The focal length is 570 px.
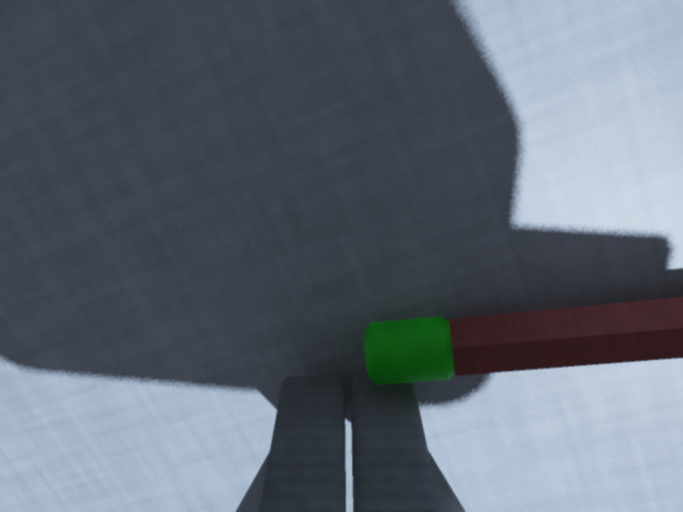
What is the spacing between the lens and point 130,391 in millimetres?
105

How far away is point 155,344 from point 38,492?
48 millimetres

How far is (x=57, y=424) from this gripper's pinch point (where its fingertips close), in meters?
0.058

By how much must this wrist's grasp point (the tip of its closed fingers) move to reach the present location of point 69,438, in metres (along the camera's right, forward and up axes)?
(-0.054, 0.014, -0.010)

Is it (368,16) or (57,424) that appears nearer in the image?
(368,16)

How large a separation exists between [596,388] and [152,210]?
0.252ft

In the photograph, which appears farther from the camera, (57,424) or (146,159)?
(57,424)

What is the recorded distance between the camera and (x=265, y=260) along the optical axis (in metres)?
0.091

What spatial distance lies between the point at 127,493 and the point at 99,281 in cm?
4.7

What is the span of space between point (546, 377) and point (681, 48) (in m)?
0.052

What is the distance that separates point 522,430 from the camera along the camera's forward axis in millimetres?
98

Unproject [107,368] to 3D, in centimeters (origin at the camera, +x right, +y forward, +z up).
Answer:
(-4.2, 10.3, -2.0)

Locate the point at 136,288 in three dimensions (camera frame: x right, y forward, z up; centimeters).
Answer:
(-3.4, 9.6, -0.5)

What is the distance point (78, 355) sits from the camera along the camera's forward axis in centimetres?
10.3

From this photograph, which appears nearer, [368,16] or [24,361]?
[368,16]

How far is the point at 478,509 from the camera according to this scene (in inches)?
4.17

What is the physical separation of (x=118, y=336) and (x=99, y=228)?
0.066ft

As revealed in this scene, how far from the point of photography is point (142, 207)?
0.090 m

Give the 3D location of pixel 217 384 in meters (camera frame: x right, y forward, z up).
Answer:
(-0.022, 0.102, -0.023)

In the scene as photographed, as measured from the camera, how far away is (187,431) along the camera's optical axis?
107mm

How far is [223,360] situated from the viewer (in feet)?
0.327

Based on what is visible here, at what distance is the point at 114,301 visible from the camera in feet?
0.320
